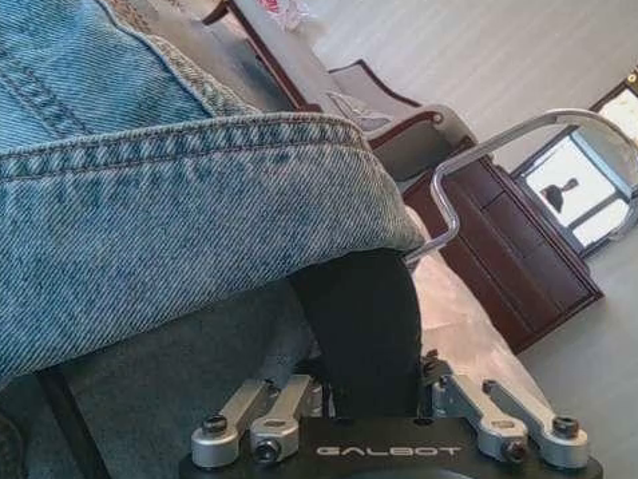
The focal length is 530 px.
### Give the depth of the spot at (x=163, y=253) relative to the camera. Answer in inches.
It's 5.6 in away.

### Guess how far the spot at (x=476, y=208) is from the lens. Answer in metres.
About 2.962 m from the camera.

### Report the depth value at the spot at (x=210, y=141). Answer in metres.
0.145 m.

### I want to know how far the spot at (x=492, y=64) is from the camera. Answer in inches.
Roughly 136.3 in from the viewpoint.

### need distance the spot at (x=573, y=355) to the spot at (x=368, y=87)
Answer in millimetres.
It comes to 2242 mm.

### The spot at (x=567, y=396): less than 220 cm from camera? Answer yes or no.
no

